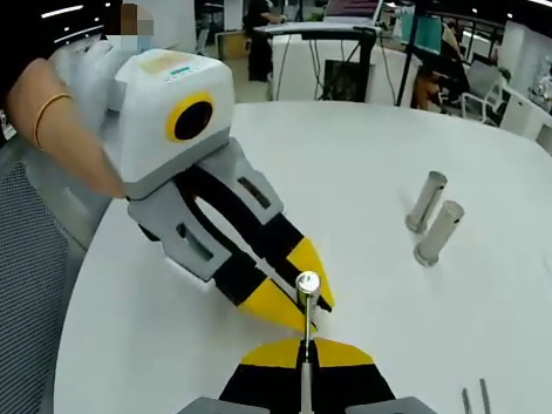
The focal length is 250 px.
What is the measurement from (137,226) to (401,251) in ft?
0.892

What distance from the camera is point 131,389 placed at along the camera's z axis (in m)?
0.122

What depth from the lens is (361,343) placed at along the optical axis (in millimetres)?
150

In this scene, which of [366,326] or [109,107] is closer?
[109,107]

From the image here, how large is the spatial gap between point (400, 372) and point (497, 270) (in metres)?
0.165

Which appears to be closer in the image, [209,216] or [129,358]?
[129,358]

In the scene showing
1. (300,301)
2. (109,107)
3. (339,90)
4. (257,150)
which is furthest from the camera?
(339,90)

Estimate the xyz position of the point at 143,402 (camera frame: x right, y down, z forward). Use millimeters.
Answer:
(-99, 135, 116)

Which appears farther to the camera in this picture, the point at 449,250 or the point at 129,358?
the point at 449,250

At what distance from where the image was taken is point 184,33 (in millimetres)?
2937

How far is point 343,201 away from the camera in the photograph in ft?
0.851

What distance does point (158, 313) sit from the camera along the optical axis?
0.171m

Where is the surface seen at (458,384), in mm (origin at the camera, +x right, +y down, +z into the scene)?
(135, 130, 110)

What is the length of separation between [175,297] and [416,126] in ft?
1.616

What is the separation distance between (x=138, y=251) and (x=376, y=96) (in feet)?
6.545

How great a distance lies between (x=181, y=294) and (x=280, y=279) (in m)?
0.084

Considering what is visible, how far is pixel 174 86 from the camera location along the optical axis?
88 millimetres

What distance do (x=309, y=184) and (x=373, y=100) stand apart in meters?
1.844

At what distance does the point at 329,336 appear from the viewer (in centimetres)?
15.6

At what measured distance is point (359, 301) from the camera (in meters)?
0.174

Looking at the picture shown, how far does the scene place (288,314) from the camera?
0.414ft

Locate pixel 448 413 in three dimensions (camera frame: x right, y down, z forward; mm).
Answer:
(120, 145, 96)

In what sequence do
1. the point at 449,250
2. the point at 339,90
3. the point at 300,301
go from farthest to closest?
1. the point at 339,90
2. the point at 449,250
3. the point at 300,301
